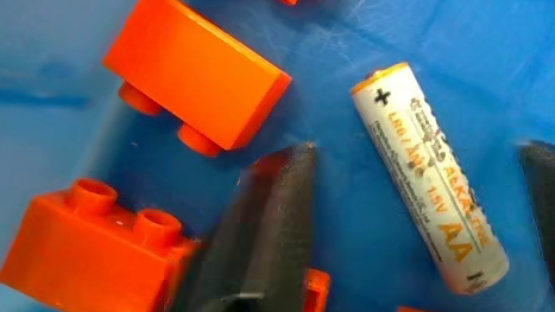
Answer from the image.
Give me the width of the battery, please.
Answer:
1.4 cm
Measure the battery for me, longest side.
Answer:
5.3 cm
